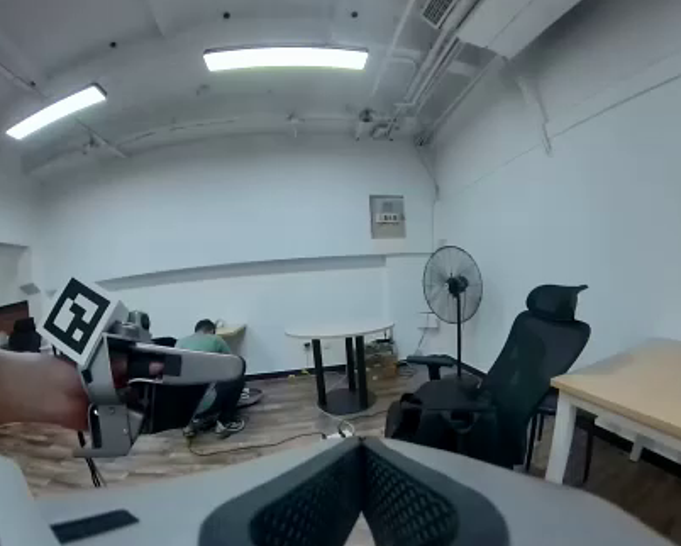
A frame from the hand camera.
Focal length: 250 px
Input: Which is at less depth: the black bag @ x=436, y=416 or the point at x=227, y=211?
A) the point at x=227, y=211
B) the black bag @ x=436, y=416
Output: B
